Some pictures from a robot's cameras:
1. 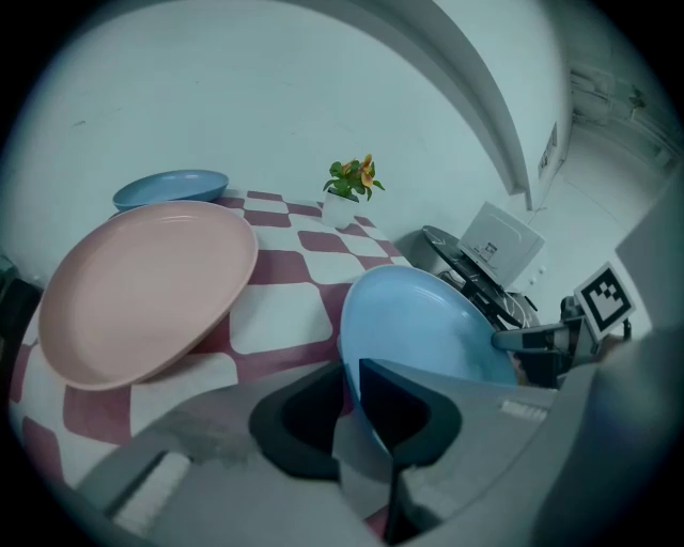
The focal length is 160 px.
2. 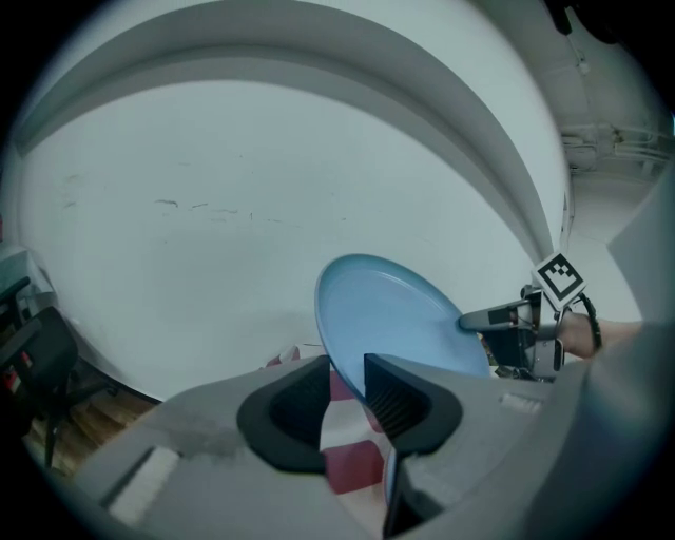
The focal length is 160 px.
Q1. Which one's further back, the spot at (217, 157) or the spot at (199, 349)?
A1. The spot at (199, 349).

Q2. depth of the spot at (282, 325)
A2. Approx. 0.419 m.

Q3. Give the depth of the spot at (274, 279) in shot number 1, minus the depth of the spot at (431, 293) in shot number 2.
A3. -0.051 m.

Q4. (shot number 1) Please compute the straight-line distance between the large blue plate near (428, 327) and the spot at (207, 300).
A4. Approx. 0.249 m.

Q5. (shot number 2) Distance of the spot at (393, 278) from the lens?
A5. Approx. 0.210 m.

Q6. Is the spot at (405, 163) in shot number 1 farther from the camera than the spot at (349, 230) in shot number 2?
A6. Yes.

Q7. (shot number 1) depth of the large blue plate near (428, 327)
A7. Approx. 0.196 m.

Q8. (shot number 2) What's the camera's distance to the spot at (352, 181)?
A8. Approx. 0.362 m.

